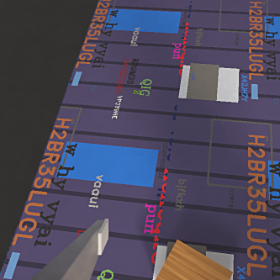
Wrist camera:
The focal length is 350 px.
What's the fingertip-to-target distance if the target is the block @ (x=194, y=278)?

The gap is 97 millimeters.

